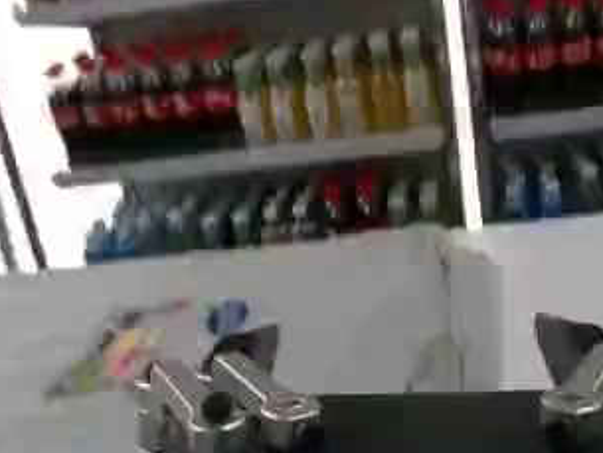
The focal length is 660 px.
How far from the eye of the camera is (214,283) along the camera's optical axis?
1.753ft

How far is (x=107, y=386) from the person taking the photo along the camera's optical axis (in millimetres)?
428

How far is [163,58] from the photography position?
1299 millimetres

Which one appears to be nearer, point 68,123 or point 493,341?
point 493,341

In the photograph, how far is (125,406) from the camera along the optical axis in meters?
0.404

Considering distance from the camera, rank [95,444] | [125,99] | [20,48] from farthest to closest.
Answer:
[20,48]
[125,99]
[95,444]

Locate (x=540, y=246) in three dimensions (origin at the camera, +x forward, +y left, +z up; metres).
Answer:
(0.499, -0.189, -0.016)

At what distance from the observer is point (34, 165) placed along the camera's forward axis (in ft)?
5.395

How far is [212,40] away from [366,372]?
3.480ft

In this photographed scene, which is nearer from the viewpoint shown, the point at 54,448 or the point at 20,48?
the point at 54,448

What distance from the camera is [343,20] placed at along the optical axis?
4.288ft

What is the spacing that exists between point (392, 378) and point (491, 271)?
13.8cm

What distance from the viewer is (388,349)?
41.1cm

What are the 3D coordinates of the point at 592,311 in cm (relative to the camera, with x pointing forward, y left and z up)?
(41.0, -19.1, -5.6)

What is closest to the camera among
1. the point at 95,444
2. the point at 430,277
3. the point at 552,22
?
the point at 95,444

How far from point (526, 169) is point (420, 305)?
0.922m

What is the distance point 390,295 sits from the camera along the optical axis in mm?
470

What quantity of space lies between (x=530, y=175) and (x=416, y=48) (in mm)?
357

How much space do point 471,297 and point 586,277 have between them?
8.5 centimetres

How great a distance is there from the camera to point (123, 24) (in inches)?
54.26

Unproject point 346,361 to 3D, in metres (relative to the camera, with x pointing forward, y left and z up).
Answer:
(0.407, -0.029, -0.082)

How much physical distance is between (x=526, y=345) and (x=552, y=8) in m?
0.906
